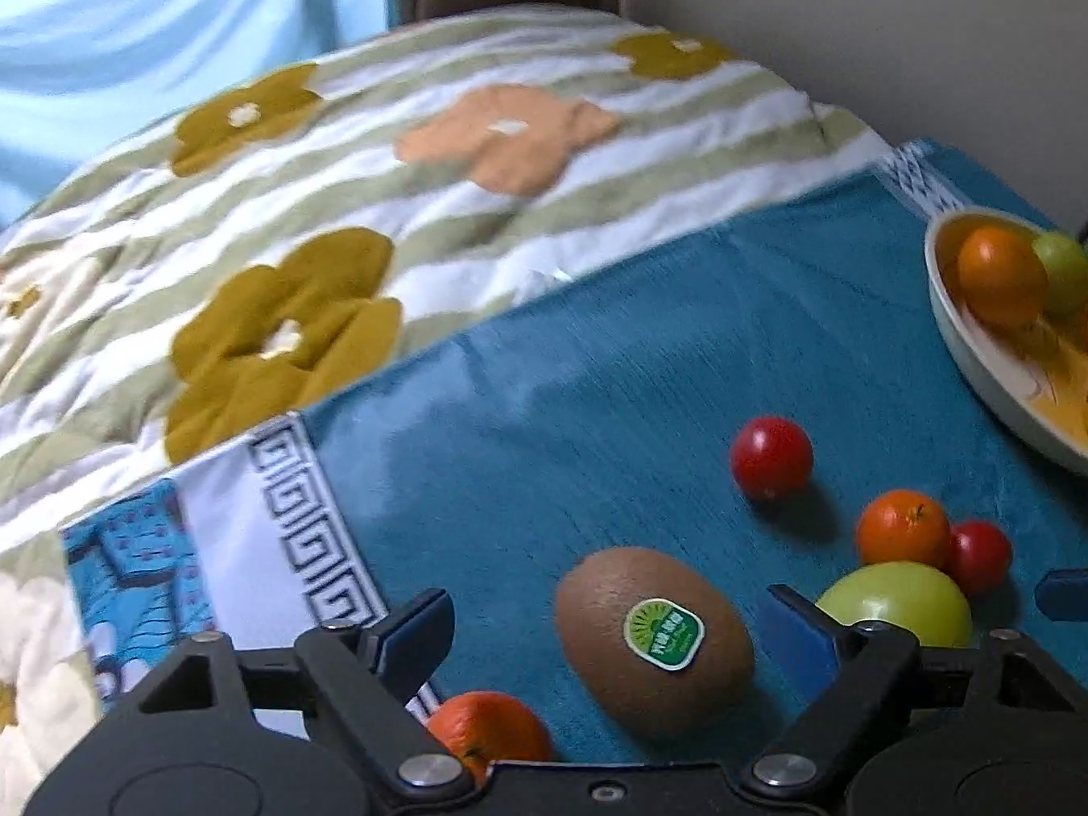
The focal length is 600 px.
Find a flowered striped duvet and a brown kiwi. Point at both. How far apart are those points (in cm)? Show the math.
Flowered striped duvet: at (312, 223), depth ≈ 57.0 cm
Brown kiwi: at (651, 641), depth ≈ 15.9 cm
Offset in the image plane ≈ 46.0 cm
Depth offset = 57.0 − 15.9 = 41.1 cm
Straight-line distance = √(offset in the image plane² + depth offset²) = √(46.0² + 41.1²) = 61.7 cm
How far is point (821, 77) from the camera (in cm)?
91.7
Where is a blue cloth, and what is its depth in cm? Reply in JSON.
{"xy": [585, 401], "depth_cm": 24.5}
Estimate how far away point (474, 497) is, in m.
0.219
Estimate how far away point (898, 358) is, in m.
0.272
